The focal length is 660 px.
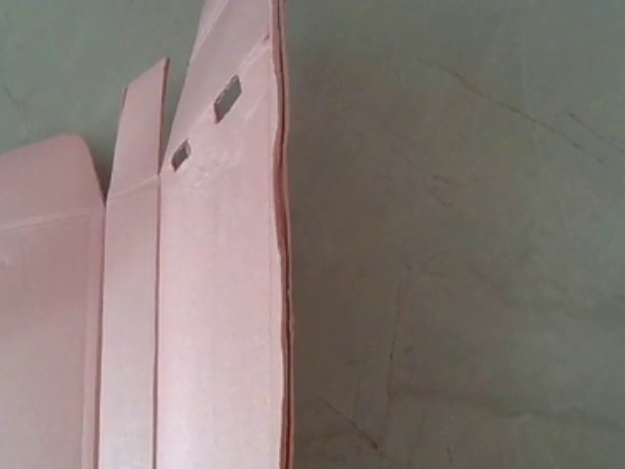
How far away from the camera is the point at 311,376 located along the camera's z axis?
218 millimetres

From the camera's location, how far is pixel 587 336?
0.623 ft

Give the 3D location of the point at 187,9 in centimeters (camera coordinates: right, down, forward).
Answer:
(-5.4, -9.6, 28.3)

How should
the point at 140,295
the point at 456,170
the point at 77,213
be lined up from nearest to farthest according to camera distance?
the point at 456,170, the point at 140,295, the point at 77,213

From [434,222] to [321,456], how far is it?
85 mm

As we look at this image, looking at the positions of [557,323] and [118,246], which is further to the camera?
[118,246]

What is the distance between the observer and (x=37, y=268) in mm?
277

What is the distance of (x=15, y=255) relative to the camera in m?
0.284

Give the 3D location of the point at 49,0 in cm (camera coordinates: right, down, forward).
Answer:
(-13.0, -11.5, 32.1)

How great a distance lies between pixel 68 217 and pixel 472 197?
0.552ft

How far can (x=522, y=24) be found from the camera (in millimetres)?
222

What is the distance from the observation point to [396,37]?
0.239 m

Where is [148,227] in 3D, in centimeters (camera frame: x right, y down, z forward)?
(-6.5, -0.3, 25.7)

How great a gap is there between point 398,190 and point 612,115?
0.068m

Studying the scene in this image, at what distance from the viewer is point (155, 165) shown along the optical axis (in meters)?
0.263

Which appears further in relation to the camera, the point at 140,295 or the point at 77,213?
the point at 77,213

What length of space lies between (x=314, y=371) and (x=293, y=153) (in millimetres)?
80

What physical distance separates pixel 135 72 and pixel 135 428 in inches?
5.98

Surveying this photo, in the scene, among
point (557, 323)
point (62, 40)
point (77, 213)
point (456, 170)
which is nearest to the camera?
point (557, 323)

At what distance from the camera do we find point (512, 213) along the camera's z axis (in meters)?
0.207

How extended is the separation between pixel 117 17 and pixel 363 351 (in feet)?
0.633

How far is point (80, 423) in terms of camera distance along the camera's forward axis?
0.246m
